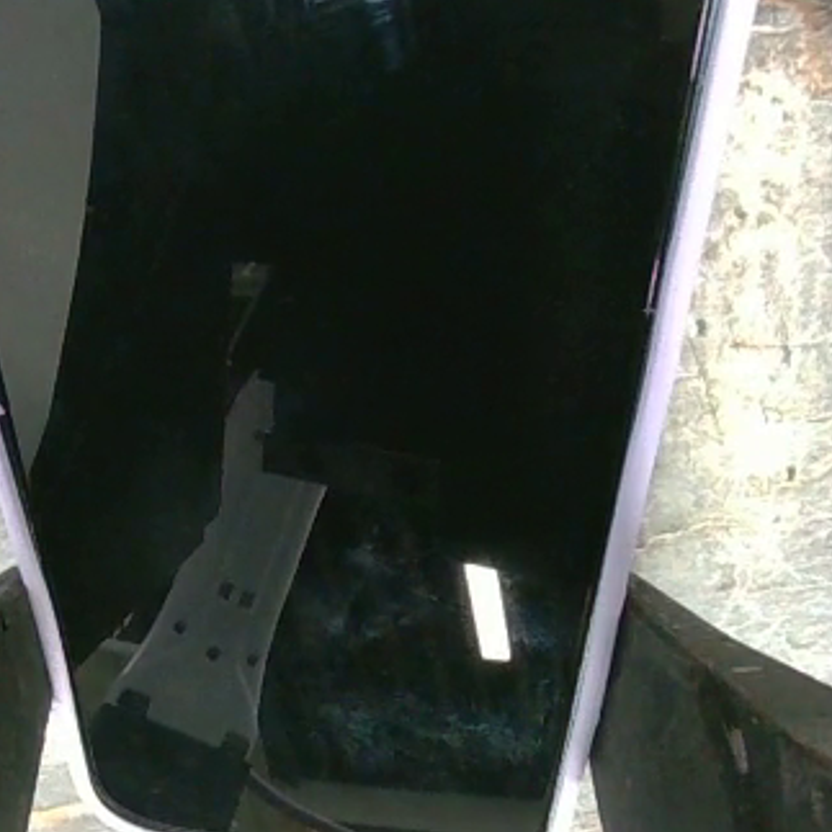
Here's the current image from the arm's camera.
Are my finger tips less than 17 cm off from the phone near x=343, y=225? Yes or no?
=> yes
